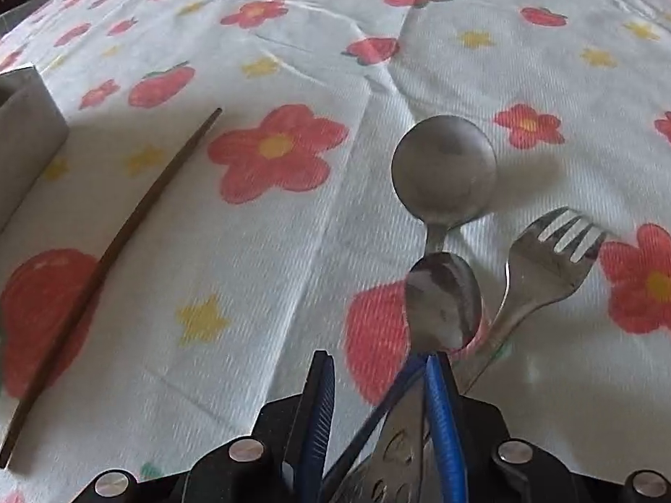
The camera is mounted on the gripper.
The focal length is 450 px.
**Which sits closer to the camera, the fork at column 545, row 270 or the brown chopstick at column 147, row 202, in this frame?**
the fork

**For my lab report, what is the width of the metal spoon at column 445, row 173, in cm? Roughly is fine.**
4 cm

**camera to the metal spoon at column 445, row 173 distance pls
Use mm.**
168 mm

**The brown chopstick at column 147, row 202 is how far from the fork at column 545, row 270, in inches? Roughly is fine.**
7 in

